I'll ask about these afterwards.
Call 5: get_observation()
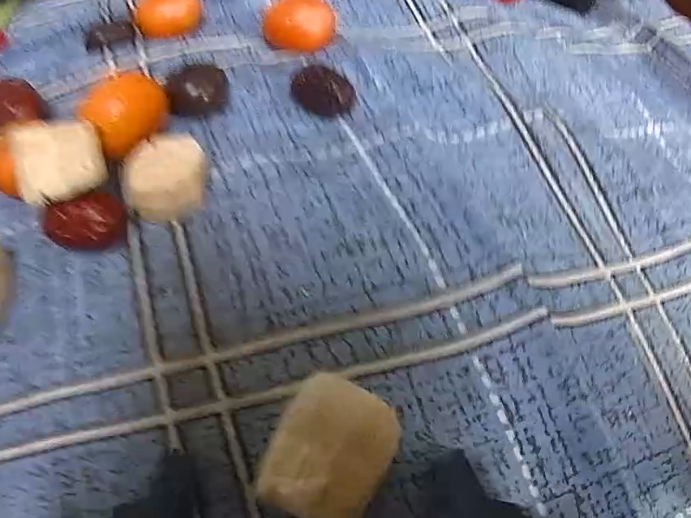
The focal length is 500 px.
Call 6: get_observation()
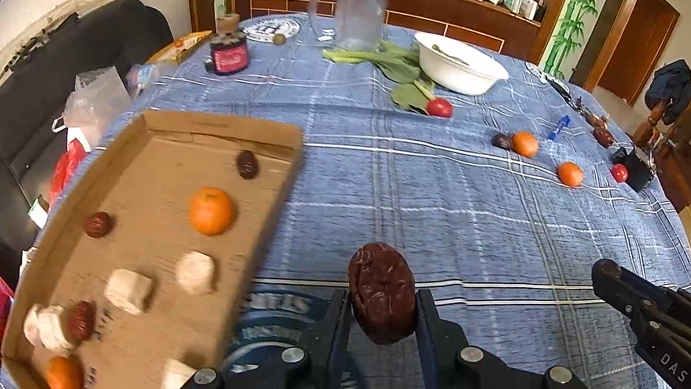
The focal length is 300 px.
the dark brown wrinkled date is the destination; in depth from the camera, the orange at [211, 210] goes closer
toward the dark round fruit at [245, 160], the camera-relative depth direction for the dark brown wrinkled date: farther
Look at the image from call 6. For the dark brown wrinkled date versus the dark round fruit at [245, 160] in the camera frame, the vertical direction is down.
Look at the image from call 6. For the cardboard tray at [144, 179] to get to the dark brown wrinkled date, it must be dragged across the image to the right.
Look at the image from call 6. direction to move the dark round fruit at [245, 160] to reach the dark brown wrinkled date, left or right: right
